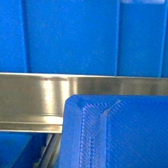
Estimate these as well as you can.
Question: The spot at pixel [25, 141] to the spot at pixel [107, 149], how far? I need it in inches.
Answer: Straight line: 40.3 in.

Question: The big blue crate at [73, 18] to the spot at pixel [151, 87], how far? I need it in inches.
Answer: Straight line: 5.9 in.

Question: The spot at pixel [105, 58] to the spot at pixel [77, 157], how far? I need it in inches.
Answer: Straight line: 12.7 in.

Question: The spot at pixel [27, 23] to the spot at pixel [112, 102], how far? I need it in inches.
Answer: Straight line: 13.0 in.

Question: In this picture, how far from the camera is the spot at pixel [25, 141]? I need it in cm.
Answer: Looks like 103.0 cm.

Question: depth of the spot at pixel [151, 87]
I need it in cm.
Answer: It's 37.4 cm away.

